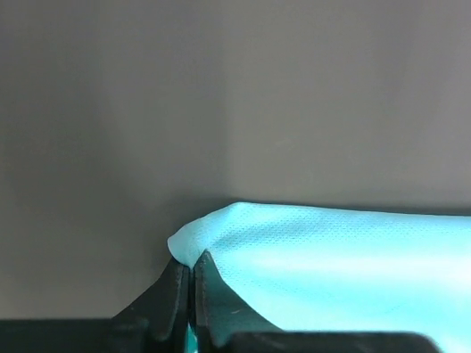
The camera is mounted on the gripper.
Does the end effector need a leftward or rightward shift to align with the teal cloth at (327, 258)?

Right

